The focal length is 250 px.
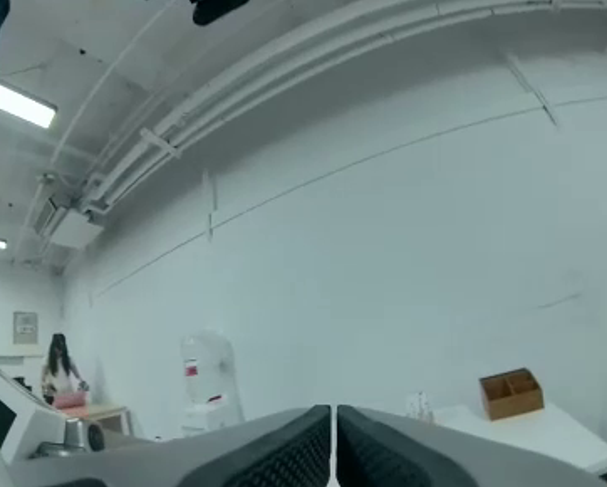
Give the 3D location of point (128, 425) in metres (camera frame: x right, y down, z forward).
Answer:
(-1.917, 1.822, 2.019)

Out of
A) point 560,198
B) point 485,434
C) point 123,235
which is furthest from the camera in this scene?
point 123,235

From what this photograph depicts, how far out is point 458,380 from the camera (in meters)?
0.968

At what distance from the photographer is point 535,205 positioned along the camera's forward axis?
99.7 centimetres

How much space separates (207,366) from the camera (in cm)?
150.5

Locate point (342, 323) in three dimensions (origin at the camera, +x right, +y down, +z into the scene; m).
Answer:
(0.213, 0.437, 1.334)

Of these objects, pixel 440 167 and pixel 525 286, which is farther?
pixel 440 167

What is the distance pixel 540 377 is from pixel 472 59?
2048 millimetres

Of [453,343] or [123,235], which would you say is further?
[123,235]

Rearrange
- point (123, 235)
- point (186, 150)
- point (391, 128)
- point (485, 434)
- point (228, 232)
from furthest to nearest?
point (123, 235) > point (186, 150) > point (228, 232) > point (391, 128) > point (485, 434)

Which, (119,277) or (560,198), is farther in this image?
(119,277)

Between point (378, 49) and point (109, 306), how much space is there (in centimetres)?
390.5

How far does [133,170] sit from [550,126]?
3.217 metres

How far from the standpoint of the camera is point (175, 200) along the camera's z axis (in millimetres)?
2474

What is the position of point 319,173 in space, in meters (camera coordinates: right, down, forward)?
(0.101, -0.466, 1.687)

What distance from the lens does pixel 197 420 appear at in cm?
128.1

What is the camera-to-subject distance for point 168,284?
218.6 cm

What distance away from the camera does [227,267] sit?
73.38 inches

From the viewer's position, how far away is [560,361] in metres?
0.748

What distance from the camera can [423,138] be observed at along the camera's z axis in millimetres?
1397

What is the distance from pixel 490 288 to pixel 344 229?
2.805 feet

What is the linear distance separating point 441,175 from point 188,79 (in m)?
2.319

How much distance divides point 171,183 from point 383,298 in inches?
96.29
